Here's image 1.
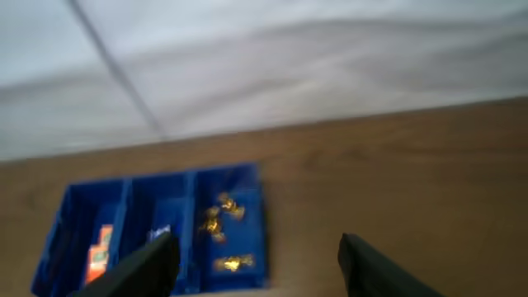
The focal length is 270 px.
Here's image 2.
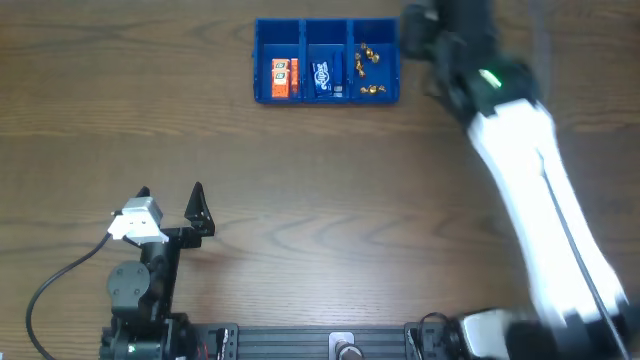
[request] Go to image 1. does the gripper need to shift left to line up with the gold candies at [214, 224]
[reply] yep
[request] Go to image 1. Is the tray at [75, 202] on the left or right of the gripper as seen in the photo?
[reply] left
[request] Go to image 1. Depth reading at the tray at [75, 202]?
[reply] 39.9 cm
